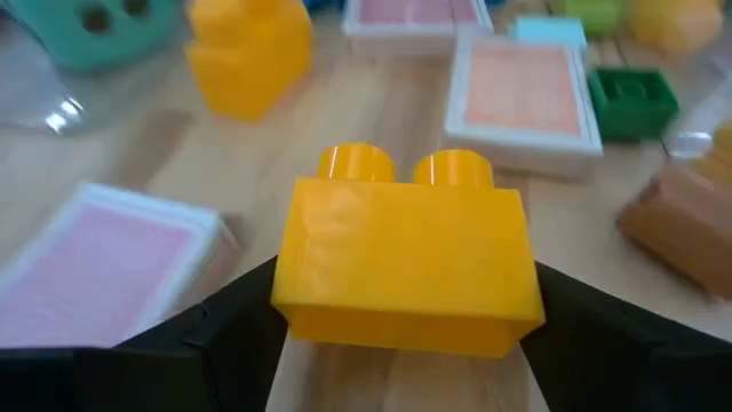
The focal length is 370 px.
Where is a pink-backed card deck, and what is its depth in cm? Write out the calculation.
Position in the image: (390, 26)
Edge pixels: (343, 27), (492, 27)
Apparent size = 492 - 343 = 149 px
Real size ≈ 9.0 cm
Distance = focal length * real size / apparent size = 370 * 9.0 / 149 = 22.3 cm
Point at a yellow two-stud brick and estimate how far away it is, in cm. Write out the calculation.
Position in the image: (405, 275)
Edge pixels: (285, 236), (531, 258)
Apparent size = sqrt((531 - 285)^2 + (258 - 236)^2) = 247 px
Real size ≈ 6.0 cm
Distance = focal length * real size / apparent size = 370 * 6.0 / 247 = 9.0 cm
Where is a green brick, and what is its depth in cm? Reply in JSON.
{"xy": [634, 98], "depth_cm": 17.1}
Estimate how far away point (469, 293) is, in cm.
8.3
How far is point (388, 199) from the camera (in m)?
0.096
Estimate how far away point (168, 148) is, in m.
0.194
